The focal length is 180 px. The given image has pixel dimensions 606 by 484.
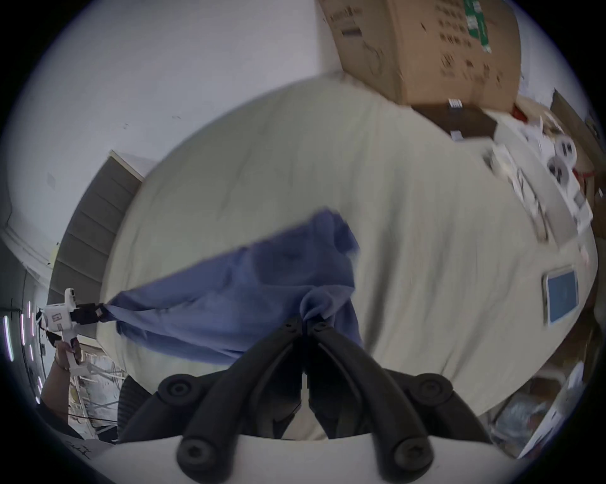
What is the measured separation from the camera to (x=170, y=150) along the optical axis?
34.77 inches

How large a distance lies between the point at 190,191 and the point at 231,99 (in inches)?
27.57

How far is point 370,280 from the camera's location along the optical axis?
0.191 meters

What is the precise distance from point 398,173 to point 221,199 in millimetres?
335

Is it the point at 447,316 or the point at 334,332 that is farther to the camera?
the point at 447,316

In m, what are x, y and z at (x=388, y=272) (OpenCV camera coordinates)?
(0.097, 0.034, 0.187)

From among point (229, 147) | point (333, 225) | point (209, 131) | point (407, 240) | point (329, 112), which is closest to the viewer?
point (407, 240)

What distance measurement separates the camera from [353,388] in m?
0.047

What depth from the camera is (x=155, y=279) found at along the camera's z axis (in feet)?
1.045

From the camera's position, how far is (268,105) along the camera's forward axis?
55.8 centimetres

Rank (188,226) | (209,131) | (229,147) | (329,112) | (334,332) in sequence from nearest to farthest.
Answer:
(334,332) → (188,226) → (329,112) → (229,147) → (209,131)

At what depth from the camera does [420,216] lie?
0.657ft

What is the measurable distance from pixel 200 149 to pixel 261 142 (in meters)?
0.356

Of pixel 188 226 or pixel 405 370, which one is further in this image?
pixel 188 226

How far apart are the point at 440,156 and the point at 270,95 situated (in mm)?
764

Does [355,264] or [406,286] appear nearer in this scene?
[406,286]

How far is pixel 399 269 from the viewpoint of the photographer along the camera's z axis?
184 mm

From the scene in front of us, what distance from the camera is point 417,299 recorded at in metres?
0.163

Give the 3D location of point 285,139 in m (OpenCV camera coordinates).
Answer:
(-0.040, -0.240, 0.373)

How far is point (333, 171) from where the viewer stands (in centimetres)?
27.9

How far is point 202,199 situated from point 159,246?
17.4 centimetres

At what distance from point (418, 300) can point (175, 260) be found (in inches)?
16.67

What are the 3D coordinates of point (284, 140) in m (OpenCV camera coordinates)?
(-0.044, -0.240, 0.375)
